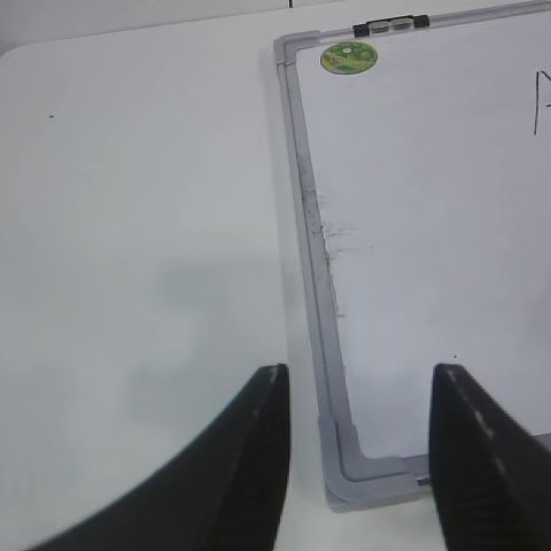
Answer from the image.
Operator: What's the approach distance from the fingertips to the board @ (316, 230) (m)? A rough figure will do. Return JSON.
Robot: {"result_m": 0.30}
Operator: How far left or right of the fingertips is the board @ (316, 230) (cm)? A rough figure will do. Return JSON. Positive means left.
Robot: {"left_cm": 3}
